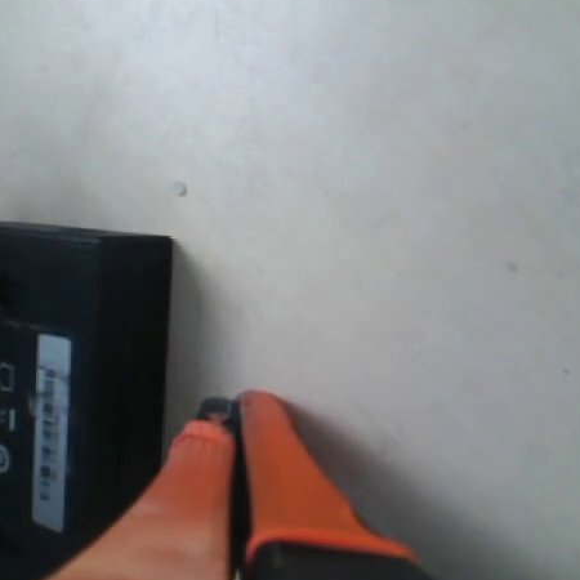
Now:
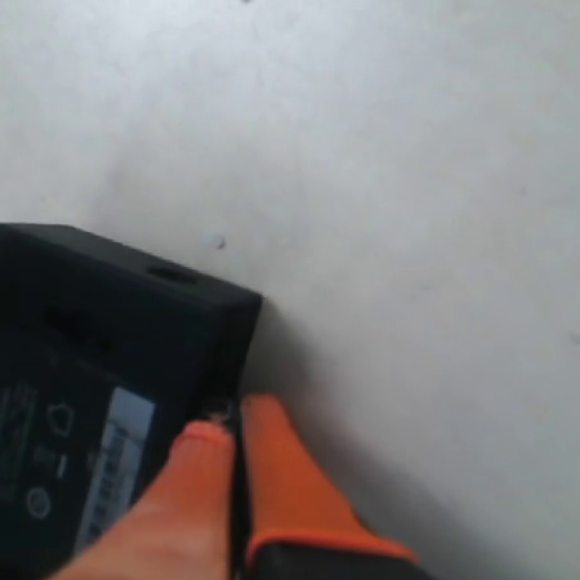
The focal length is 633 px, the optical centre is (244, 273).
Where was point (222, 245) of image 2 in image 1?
[183, 192]
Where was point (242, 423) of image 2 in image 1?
on the gripper
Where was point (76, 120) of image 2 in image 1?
[44, 77]
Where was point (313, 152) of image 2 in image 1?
[268, 97]
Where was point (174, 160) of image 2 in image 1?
[137, 112]
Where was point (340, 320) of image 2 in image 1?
[295, 259]
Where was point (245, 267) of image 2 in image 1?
[205, 213]
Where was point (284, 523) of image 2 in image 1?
on the gripper
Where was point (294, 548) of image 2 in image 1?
on the gripper
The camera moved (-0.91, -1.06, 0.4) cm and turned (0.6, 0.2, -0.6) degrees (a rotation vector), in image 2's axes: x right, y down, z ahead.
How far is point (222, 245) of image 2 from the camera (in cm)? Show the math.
Same point in image 1: (183, 192)
Lens distortion: small
With the camera's turn undone = (183, 192) rotated by (-0.6, -0.2, 0.6) degrees = (182, 198)
Parallax in y = 198 - 245 = -47 px
Pixels from centre = 198 - 273 = -75 px
Depth = (focal length * move down - pixels from centre * move ahead) / parallax = (633 * (-1.06) - (-75) * 0.4) / (-47) = (-670.98 - (-30)) / (-47) = -640.98 / (-47) = 13.6 cm
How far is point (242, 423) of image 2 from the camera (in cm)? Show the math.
Same point in image 1: it moves with the camera, so can't triangulate
Estimated depth: about 10.2 cm
